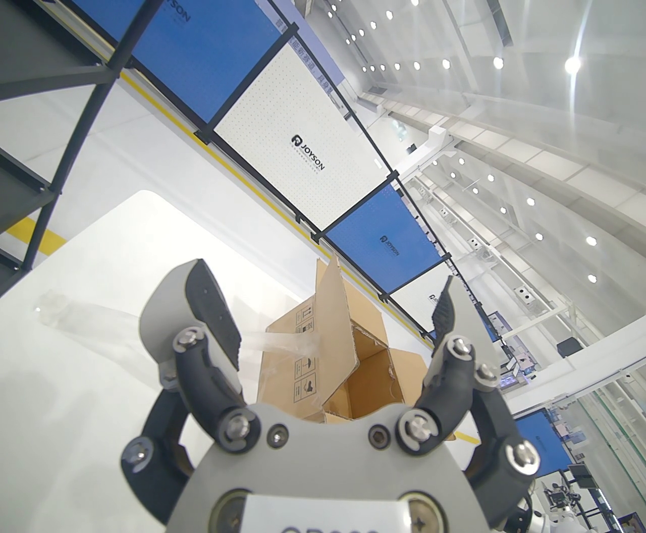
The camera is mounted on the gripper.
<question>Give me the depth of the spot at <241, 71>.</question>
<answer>1.84 metres</answer>
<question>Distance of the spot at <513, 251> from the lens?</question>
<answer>6.52 metres</answer>
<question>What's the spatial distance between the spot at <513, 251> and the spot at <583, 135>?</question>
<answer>3.15 metres</answer>
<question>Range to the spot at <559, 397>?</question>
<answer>4.53 metres</answer>
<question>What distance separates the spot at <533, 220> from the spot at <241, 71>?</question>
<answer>7.11 metres</answer>
